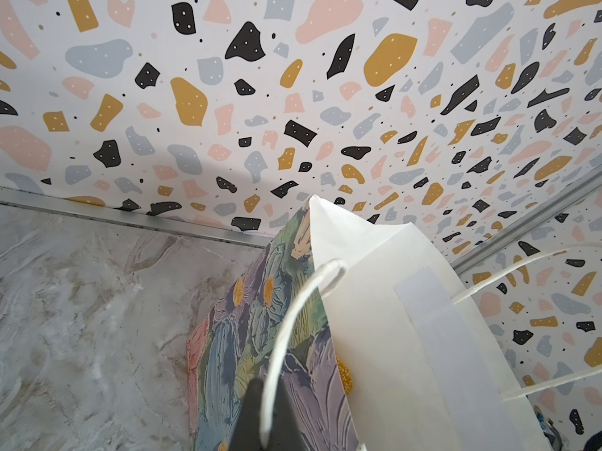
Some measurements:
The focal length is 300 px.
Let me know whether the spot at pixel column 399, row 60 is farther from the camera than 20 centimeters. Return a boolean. true
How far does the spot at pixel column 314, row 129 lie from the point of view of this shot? roughly 43.8 centimeters
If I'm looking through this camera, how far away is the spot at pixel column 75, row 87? roughly 29.7 centimeters
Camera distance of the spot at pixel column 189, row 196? roughly 46.3 centimeters
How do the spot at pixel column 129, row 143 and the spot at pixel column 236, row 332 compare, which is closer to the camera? the spot at pixel column 236, row 332
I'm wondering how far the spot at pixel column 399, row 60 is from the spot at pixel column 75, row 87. roughly 38.5 centimeters
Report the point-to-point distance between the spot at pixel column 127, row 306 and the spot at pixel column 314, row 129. roughly 33.5 centimeters
